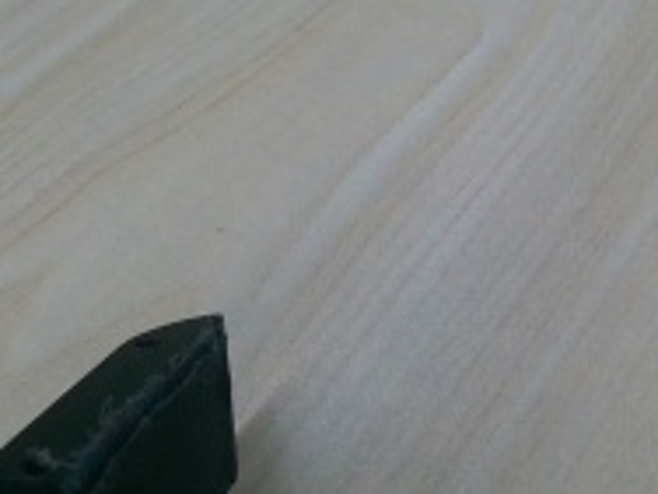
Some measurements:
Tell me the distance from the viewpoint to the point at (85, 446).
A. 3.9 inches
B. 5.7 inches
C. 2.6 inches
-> C.
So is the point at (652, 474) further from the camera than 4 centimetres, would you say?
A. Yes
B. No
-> A.
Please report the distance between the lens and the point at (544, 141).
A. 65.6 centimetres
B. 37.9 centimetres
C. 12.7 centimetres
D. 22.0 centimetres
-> C.
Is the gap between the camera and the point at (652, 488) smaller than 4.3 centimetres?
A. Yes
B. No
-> B.
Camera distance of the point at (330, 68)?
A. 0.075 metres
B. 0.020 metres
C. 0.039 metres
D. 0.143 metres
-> D.
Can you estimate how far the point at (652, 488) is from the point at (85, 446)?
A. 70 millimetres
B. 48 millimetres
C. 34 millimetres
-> A.
